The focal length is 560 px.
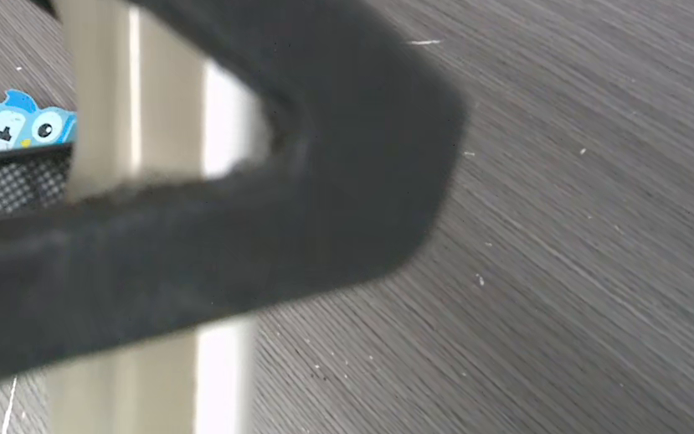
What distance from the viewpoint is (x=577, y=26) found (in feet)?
1.023

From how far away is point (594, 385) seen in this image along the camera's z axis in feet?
0.838

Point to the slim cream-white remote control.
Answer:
[151, 431]

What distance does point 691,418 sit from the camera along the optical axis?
25.4cm

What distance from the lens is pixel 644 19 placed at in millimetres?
314

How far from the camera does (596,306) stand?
0.266 m

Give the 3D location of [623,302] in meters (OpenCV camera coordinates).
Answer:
(0.095, 0.028, 0.267)

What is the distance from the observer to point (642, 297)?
10.56 inches

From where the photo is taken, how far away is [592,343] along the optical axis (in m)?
0.261

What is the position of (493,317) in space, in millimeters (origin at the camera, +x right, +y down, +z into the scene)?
(51, 36, 261)

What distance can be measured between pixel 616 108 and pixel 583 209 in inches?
1.90

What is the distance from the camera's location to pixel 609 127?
0.963ft
